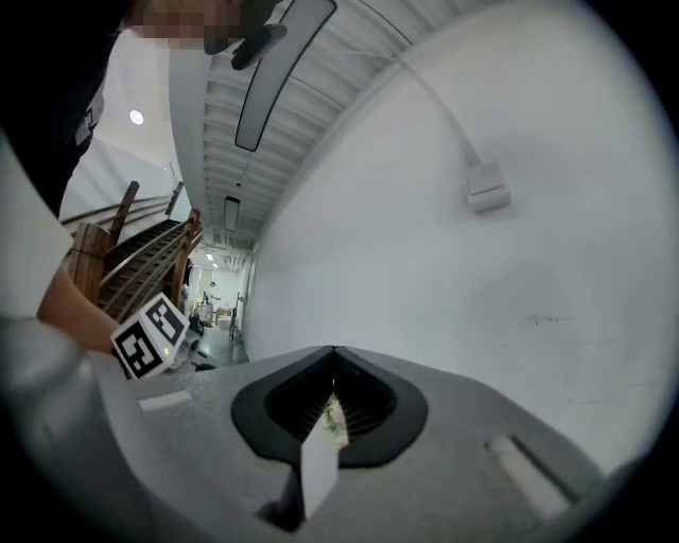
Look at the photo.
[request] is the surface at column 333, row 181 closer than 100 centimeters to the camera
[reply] yep
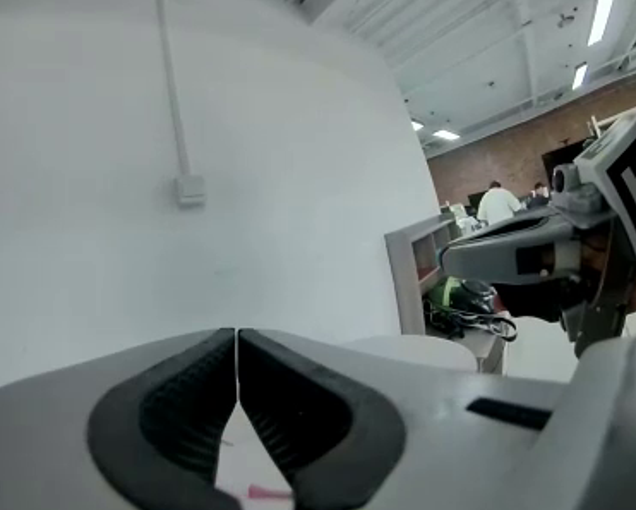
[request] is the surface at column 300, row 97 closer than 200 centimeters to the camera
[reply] yep
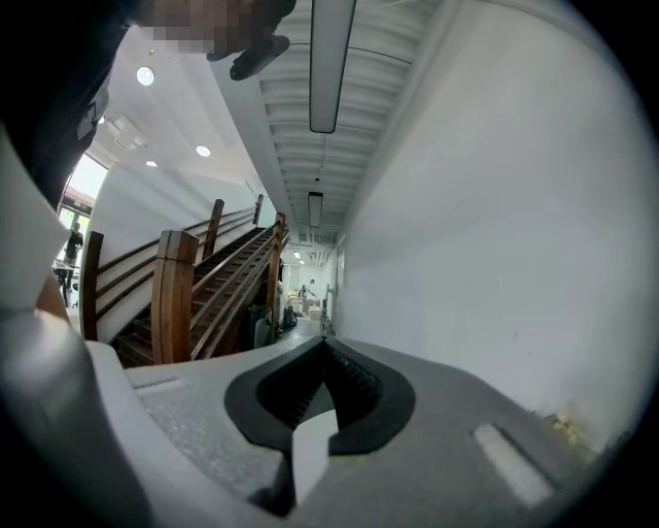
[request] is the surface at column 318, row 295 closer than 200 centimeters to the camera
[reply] nope
